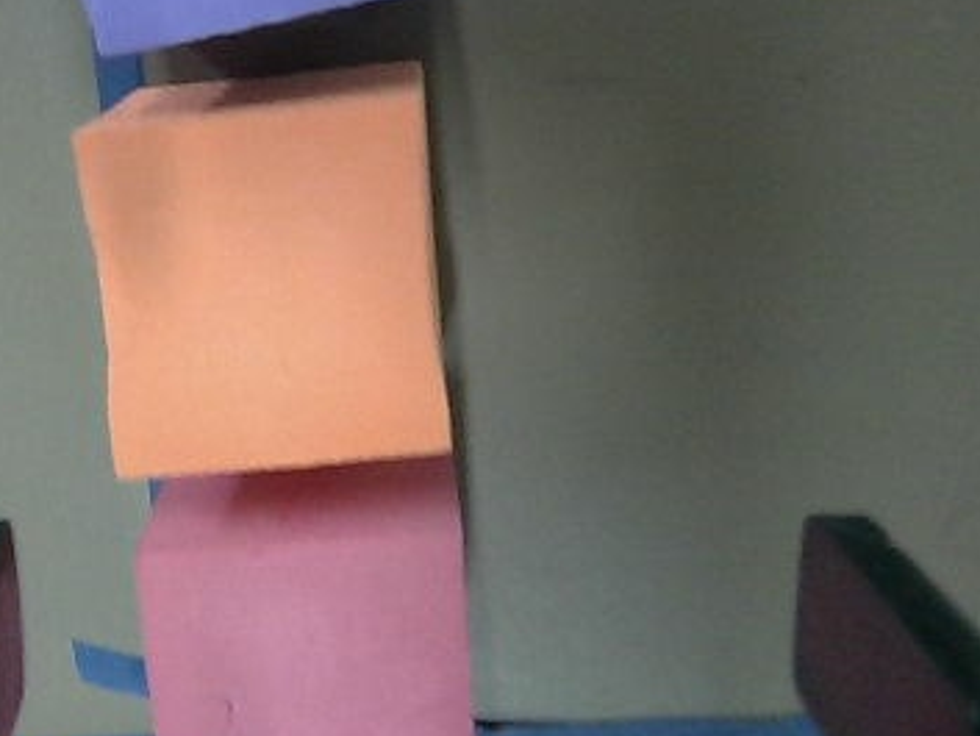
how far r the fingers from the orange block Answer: about 0.067 meters
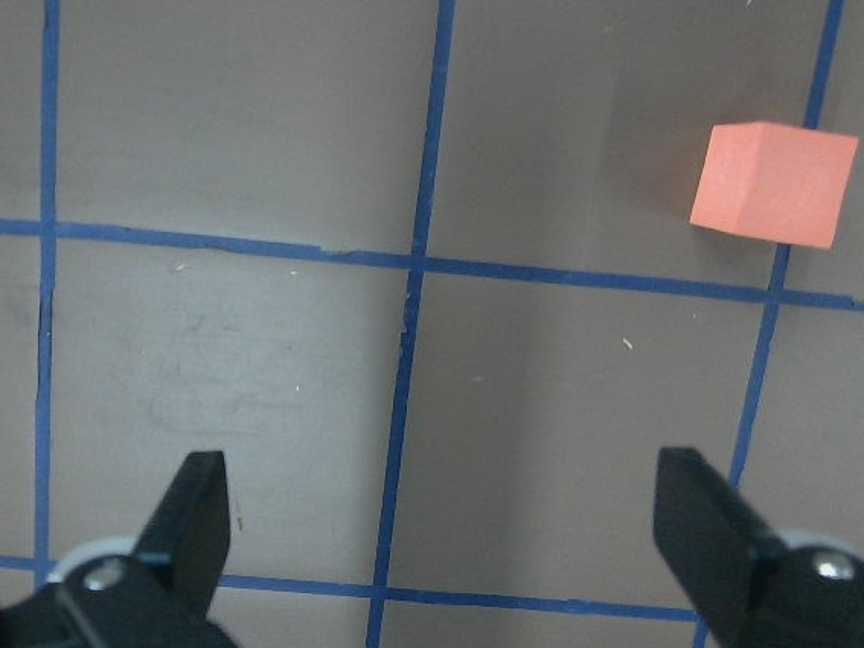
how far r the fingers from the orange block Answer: about 0.334 meters
